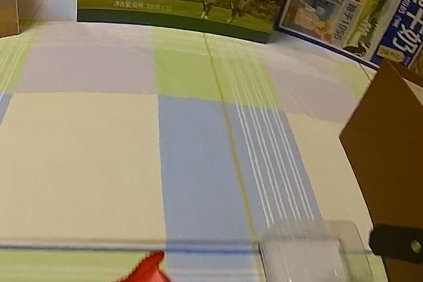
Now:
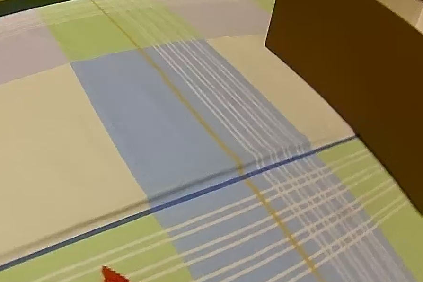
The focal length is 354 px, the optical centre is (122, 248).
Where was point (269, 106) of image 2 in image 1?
[310, 197]
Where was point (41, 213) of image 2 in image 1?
[80, 218]
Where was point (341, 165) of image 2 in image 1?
[347, 272]
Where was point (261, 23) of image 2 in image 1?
[344, 113]
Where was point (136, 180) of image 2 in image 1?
[165, 220]
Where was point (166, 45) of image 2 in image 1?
[247, 107]
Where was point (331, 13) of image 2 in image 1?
[400, 132]
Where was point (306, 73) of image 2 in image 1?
[361, 176]
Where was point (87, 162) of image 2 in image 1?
[133, 190]
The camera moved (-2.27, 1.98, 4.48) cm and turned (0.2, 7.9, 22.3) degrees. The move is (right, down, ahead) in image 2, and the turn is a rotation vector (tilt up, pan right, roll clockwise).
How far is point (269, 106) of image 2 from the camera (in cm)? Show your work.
In image 1: (310, 197)
Lens distortion: too large to triangulate
Depth by eye ≈ 26.0 cm
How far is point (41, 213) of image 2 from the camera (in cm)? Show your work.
In image 1: (80, 218)
Lens distortion: small
Corrected for the turn = (80, 218) rotated by (-0.2, -7.9, -22.3) degrees = (22, 247)
Parallax in y = 247 − 213 = 34 px
Pixels from centre = 247 − 248 = -1 px
Depth = (focal length × move down − pixels from centre × move ahead) / parallax = (354 × 1.98 − (-1) × 4.48) / 34 = (700.92 − (-4.48)) / 34 = 705.4 / 34 = 20.7 cm
